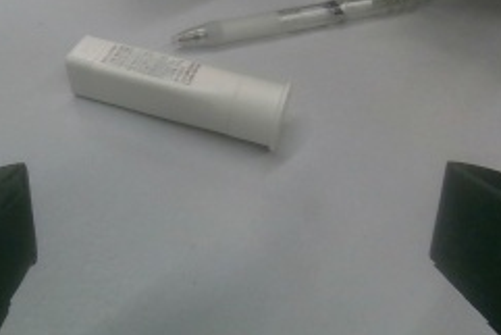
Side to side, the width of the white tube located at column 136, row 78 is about 24 millimeters.
